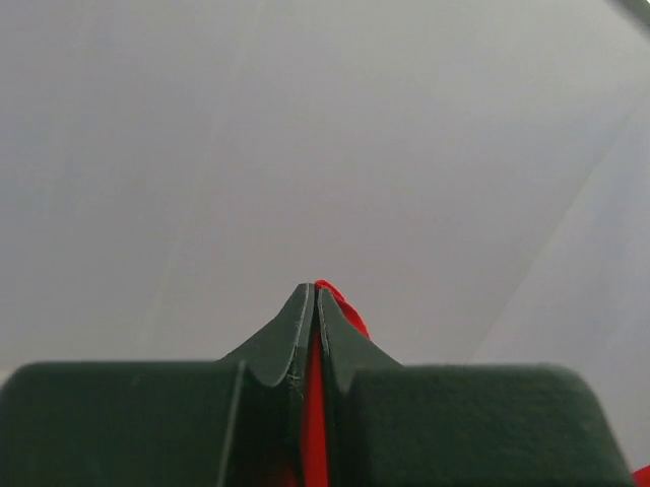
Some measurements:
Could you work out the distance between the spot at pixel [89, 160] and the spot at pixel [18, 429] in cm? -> 62.1 centimetres
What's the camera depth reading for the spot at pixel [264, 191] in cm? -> 66.6 centimetres
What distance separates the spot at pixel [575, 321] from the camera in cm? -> 87.5 centimetres
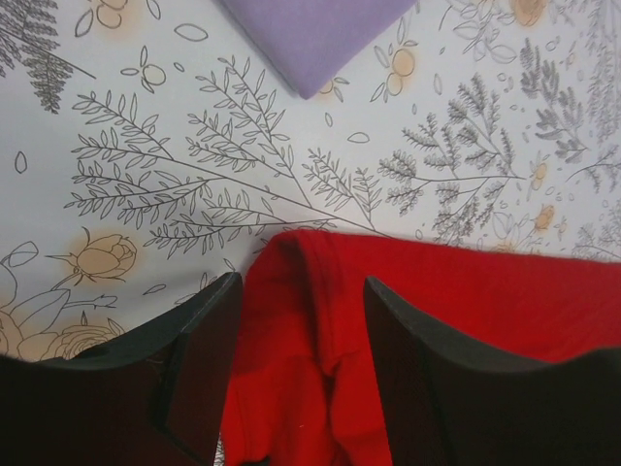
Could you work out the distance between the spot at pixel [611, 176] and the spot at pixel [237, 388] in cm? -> 31.8 centimetres
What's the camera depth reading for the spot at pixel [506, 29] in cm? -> 19.2 centimetres
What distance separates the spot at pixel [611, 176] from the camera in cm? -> 29.3 centimetres
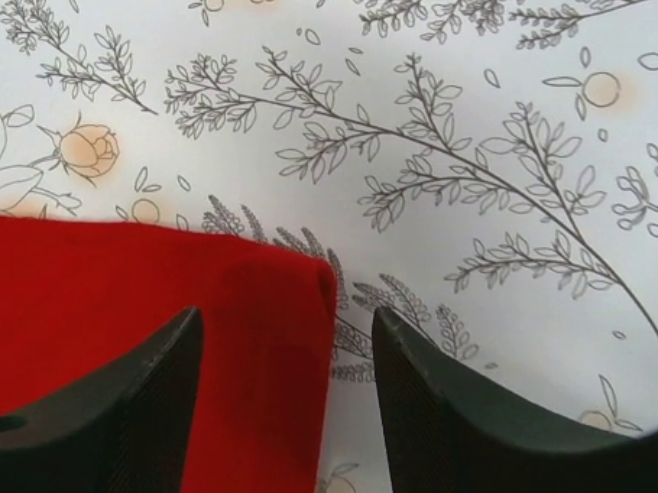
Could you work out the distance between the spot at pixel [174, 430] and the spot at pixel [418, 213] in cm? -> 8.7 centimetres
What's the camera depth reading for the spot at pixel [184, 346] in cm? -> 12.1 centimetres
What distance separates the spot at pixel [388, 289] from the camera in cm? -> 16.1 centimetres
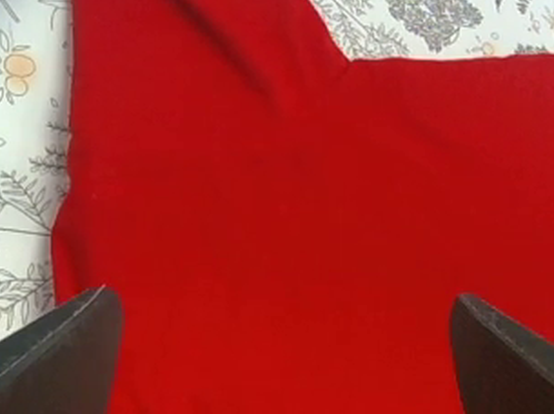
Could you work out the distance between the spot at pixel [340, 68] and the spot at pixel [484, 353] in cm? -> 29.1 centimetres
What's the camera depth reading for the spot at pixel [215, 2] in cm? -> 35.9 centimetres
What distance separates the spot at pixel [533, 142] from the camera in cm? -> 45.1 centimetres
